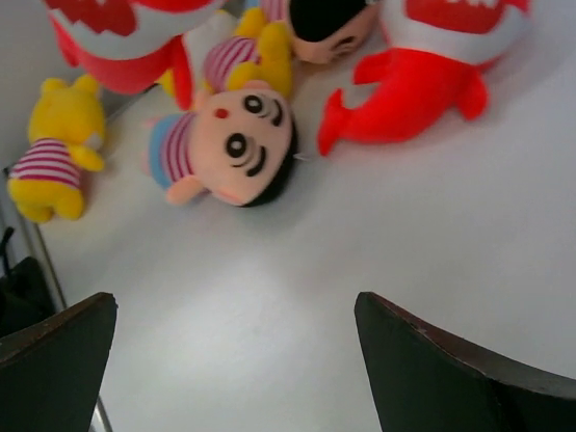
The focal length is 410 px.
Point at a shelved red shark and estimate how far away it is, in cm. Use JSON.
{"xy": [445, 37], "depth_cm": 33.9}
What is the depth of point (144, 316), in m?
0.422
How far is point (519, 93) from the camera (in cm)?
37.4
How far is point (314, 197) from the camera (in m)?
0.408
